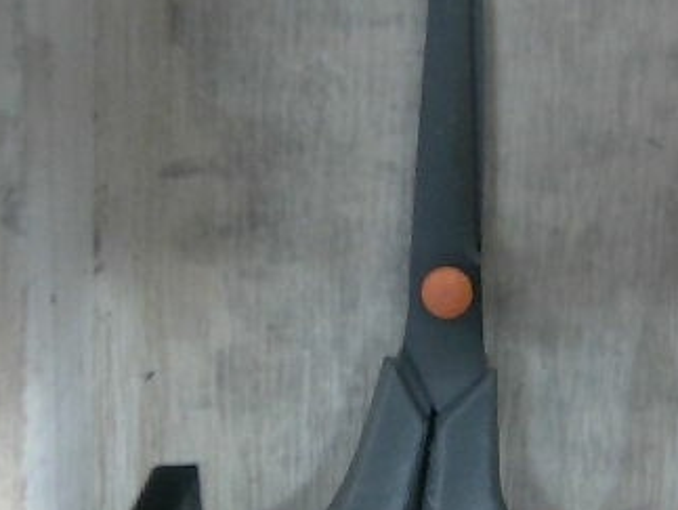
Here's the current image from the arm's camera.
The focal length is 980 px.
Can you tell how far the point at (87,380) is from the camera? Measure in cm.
19.6cm
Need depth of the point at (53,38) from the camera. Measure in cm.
17.4cm
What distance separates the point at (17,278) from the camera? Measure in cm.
16.5cm
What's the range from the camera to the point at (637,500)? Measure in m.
0.199m
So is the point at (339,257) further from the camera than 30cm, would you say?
no
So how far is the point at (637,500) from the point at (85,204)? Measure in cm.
12.6cm
